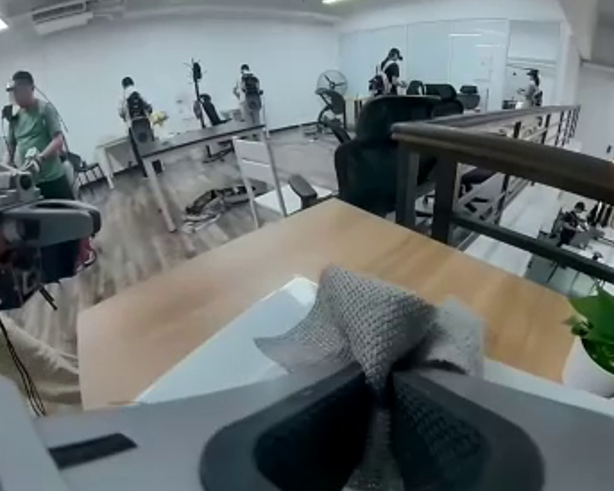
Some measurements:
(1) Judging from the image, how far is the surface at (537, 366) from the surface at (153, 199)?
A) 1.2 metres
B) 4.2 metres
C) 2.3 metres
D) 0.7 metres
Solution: B) 4.2 metres
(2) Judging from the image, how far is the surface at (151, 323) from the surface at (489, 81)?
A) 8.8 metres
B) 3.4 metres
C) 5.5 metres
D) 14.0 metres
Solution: C) 5.5 metres
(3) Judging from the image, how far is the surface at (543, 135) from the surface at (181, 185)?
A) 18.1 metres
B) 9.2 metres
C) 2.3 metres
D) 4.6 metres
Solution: D) 4.6 metres
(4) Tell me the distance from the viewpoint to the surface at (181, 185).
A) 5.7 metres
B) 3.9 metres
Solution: B) 3.9 metres
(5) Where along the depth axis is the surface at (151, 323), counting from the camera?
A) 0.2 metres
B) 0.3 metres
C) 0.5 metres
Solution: C) 0.5 metres
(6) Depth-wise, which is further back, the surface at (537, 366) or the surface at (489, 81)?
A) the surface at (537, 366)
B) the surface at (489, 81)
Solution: B) the surface at (489, 81)
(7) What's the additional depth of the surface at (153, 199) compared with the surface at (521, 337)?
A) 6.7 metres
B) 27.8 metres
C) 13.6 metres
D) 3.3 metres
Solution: D) 3.3 metres
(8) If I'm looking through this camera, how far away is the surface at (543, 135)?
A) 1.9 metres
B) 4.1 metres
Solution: A) 1.9 metres
